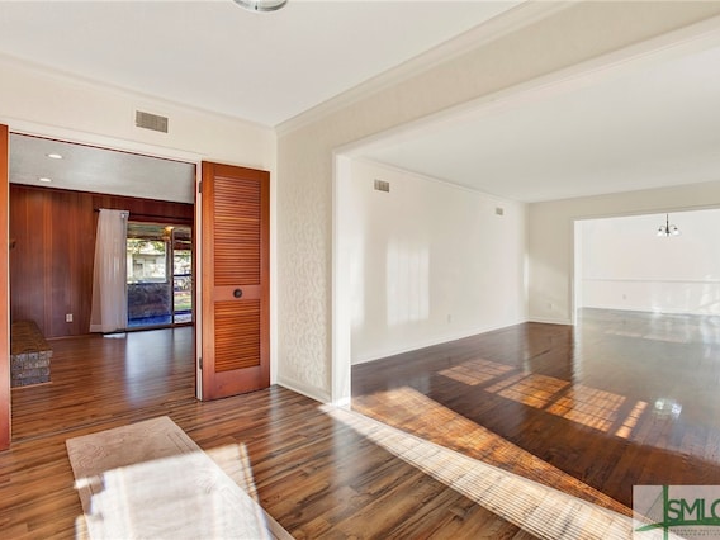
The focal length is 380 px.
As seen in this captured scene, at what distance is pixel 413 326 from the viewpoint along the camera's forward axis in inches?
227

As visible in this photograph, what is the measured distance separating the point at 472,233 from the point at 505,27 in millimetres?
5034

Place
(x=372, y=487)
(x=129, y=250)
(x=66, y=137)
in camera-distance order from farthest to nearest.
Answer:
1. (x=129, y=250)
2. (x=66, y=137)
3. (x=372, y=487)

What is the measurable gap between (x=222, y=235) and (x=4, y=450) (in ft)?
7.22

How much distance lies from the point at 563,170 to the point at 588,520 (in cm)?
520

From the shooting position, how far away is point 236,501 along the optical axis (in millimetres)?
2037

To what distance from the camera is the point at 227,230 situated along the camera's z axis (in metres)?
3.66

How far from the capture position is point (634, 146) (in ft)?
15.3

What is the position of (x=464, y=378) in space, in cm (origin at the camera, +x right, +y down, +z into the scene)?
(119, 123, 431)

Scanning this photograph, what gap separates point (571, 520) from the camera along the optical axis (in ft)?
6.21

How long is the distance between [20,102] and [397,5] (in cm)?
275

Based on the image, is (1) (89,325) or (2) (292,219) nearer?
(2) (292,219)

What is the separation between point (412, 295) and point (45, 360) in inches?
181

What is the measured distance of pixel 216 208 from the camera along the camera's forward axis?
11.8 feet

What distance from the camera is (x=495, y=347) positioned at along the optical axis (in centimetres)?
589

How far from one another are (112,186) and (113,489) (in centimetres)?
588

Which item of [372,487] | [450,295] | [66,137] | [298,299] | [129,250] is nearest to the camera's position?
[372,487]

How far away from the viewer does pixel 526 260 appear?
8.84 m

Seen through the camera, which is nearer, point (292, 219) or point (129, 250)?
point (292, 219)

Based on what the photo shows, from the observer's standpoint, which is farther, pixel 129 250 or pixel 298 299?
pixel 129 250

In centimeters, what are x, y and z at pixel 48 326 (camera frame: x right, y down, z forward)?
(-546, 99, 660)

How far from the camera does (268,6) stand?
2.09 m

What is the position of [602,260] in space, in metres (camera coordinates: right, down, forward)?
(7.48, -0.29, 11.71)
